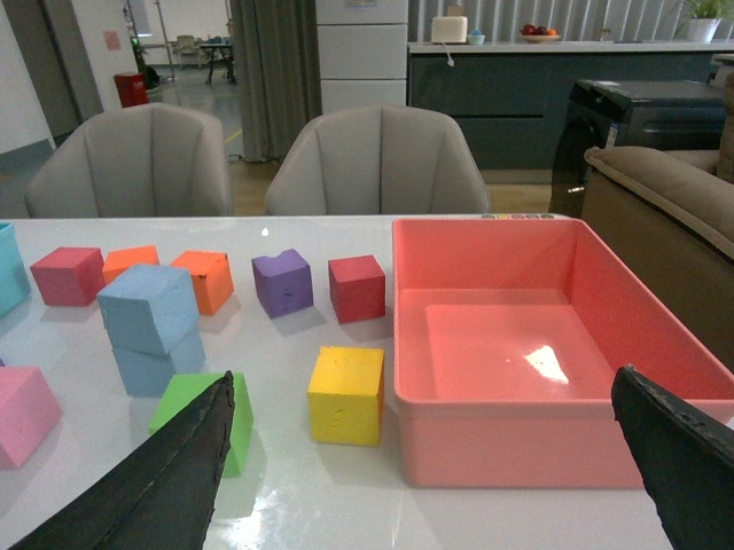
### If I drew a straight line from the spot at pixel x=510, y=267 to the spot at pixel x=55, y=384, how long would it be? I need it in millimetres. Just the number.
556

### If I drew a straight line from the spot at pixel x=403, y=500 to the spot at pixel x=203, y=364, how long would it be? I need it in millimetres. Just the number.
269

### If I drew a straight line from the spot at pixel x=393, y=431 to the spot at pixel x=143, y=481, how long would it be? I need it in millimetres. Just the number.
374

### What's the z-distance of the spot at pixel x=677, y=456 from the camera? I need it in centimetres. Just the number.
8.0

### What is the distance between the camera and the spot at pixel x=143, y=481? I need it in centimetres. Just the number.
6.9

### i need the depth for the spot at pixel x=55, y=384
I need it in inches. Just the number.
19.1

